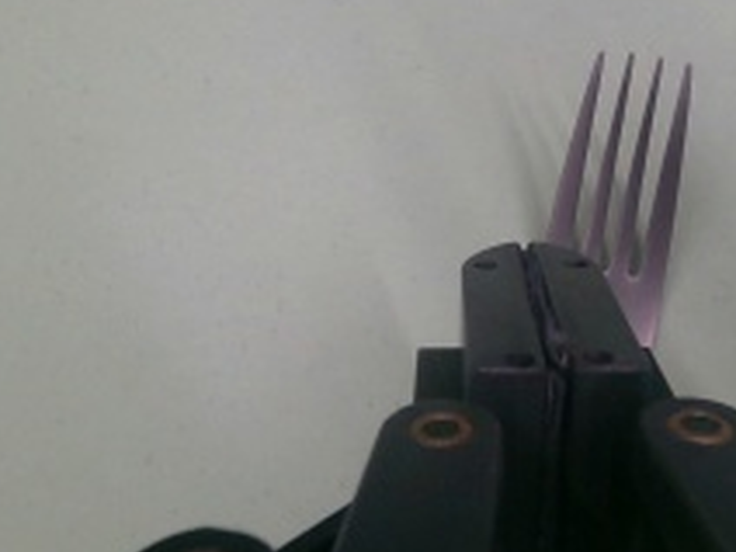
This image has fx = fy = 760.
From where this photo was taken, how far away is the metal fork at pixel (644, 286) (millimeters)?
145

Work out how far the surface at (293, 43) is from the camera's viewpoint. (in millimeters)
172

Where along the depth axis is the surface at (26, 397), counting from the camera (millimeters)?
159

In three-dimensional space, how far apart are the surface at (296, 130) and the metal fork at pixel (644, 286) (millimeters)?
81

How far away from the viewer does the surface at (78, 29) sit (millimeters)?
181

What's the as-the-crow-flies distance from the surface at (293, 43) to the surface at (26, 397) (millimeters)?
93

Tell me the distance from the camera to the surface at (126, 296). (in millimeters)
162

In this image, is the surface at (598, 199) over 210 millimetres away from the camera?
No

